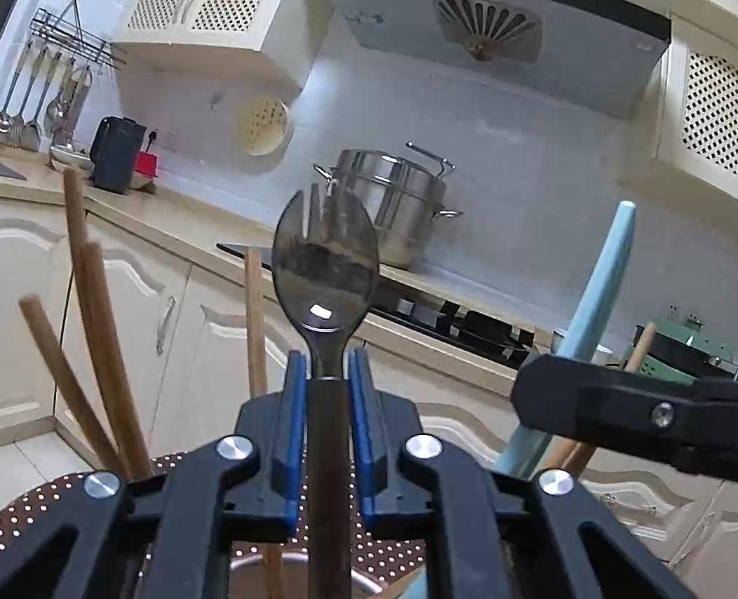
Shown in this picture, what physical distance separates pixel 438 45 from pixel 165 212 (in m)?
0.94

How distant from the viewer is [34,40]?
2.945 ft

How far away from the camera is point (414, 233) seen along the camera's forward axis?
0.96m

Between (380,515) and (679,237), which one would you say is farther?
(679,237)

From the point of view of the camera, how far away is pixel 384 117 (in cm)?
125.6

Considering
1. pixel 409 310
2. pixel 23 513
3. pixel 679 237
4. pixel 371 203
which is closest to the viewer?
pixel 23 513

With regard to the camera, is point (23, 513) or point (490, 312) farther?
point (490, 312)

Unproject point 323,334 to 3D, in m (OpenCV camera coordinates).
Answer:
(-0.014, 0.011, 0.135)

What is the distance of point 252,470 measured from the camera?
0.255ft

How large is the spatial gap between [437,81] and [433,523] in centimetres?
135.2

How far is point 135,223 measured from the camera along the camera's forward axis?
85.3 cm

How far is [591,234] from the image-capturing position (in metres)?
1.11

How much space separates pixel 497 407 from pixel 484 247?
628 mm

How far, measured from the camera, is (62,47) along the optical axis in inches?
39.69

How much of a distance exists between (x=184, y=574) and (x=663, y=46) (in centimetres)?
101.3

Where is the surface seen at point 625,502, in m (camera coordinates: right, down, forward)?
(0.476, 0.380, 0.624)

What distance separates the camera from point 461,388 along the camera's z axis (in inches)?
27.41

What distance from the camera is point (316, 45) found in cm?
125.7

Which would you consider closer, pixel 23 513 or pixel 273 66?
pixel 23 513

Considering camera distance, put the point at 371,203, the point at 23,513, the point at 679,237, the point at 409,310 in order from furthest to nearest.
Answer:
the point at 679,237
the point at 371,203
the point at 409,310
the point at 23,513

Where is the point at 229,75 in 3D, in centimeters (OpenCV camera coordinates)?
(-49.1, -80.0, 133.4)

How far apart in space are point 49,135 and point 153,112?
1.576 ft

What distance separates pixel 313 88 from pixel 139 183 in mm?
741
